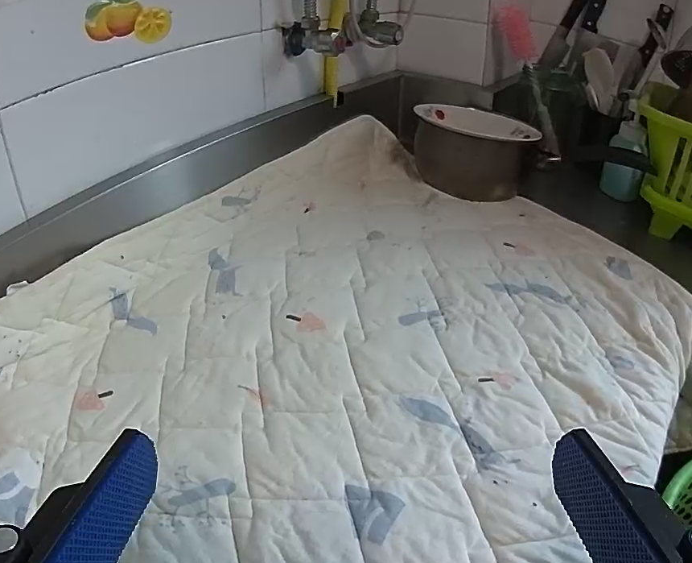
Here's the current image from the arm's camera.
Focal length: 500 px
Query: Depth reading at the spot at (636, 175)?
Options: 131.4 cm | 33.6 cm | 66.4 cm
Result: 66.4 cm
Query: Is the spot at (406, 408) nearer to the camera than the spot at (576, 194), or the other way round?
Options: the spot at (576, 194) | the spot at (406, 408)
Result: the spot at (406, 408)
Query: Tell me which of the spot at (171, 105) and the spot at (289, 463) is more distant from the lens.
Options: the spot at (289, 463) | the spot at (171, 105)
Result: the spot at (171, 105)
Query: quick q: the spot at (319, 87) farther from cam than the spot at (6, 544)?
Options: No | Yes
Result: Yes
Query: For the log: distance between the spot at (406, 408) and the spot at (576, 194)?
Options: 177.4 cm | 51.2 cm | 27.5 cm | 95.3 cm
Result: 51.2 cm
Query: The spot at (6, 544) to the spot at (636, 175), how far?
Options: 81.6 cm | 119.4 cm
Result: 81.6 cm
